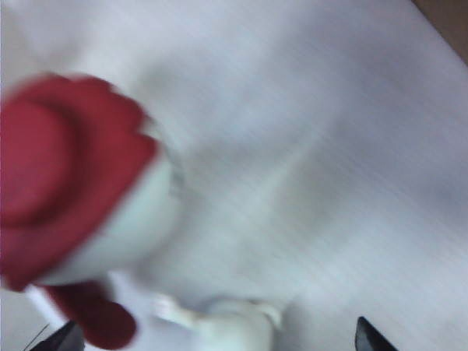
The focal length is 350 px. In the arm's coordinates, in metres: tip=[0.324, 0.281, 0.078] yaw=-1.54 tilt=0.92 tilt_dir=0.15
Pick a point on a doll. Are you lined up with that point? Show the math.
Doll: at (233, 335)
Where the gripper would land if lowered straight down: (250, 322)
Offset right in the image: about -0.007 m
Offset up in the image: about -0.005 m
Image right, in the arm's axes = (cos(yaw), sin(yaw)) = (cos(-1.54), sin(-1.54)) = (0.031, -1.000)
Image up, in the arm's axes = (-sin(yaw), cos(yaw)) = (1.000, 0.031)
Move = offset right * image right + offset up * image up = -0.007 * (0.031, -1.000) + (-0.005) * (1.000, 0.031) = (-0.005, 0.007) m
Goal = tip + move = (0.324, 0.281) + (-0.005, 0.007) = (0.319, 0.288) m
Length of the move = sqrt((-0.005)^2 + 0.007^2) = 0.009 m
Lined up (within 0.02 m)? 0.009 < 0.02, so yes
